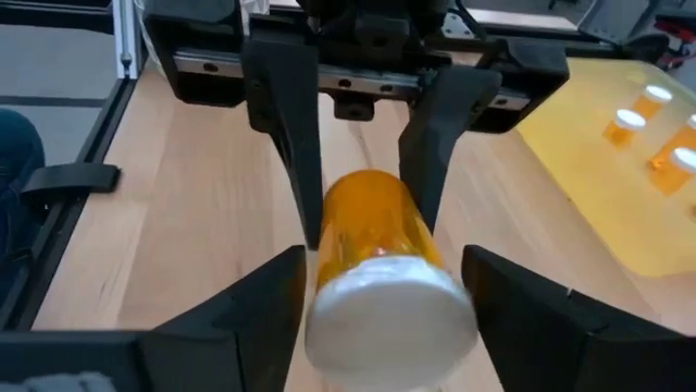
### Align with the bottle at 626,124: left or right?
Right.

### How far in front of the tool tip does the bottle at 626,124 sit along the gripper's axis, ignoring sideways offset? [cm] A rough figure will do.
About 24 centimeters.

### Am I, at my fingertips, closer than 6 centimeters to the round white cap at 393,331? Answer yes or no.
Yes.

